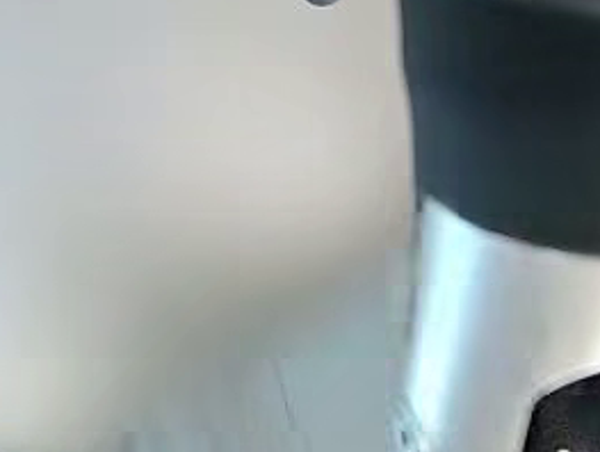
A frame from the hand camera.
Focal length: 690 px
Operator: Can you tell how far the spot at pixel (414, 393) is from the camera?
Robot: Maybe 83 mm.
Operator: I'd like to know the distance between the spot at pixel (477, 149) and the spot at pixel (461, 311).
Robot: It's about 18 mm.
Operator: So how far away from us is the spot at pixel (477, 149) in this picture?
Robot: 65 mm from the camera.
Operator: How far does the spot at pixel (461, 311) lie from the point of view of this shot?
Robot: 73 mm.
